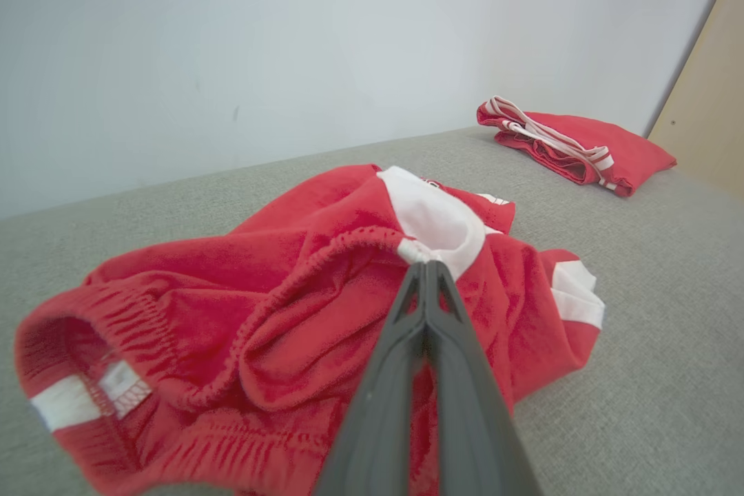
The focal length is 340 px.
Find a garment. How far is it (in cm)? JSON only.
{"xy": [621, 159], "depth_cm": 34.5}
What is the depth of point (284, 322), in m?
0.122
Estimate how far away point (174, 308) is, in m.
0.129
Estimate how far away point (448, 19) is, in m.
0.500
